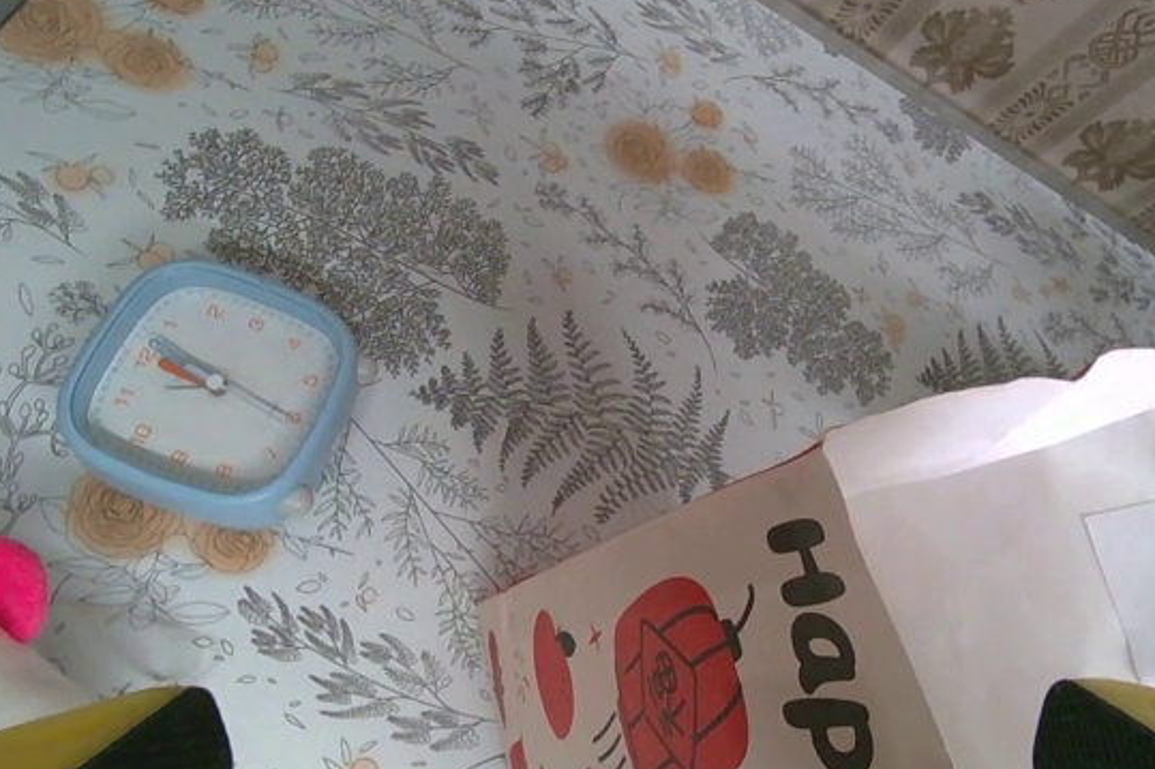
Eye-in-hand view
the blue clock real width	0.093 meters
point-to-point distance the paper bag located at (770, 699)–the blue clock located at (208, 393)	0.252 meters
deeper of the blue clock and the paper bag located at (770, 699)	the blue clock
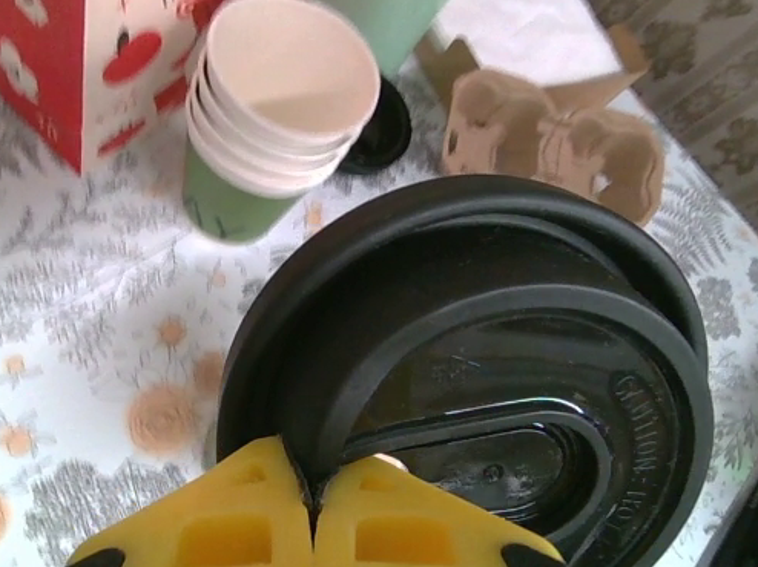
the cup located at (290, 72) real width	0.085 meters
